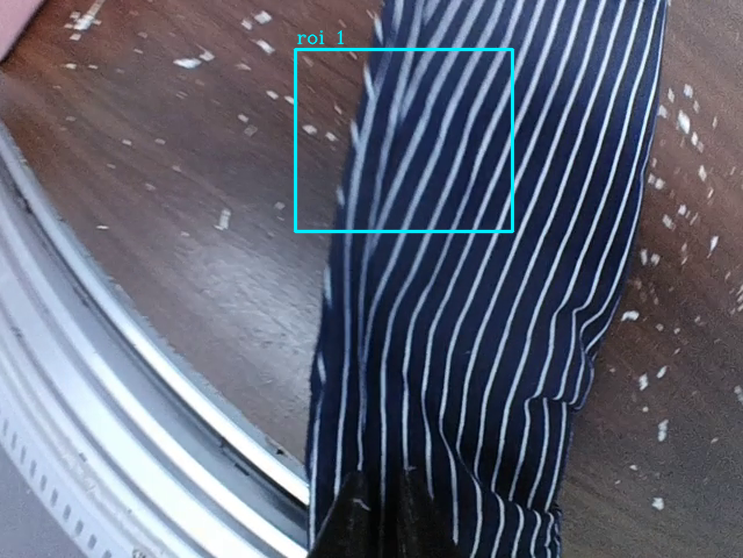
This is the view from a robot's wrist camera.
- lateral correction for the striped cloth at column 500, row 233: right 3.6 cm
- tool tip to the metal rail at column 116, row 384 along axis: 4.8 cm
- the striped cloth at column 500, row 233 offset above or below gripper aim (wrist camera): up 5.3 cm
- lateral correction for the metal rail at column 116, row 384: left
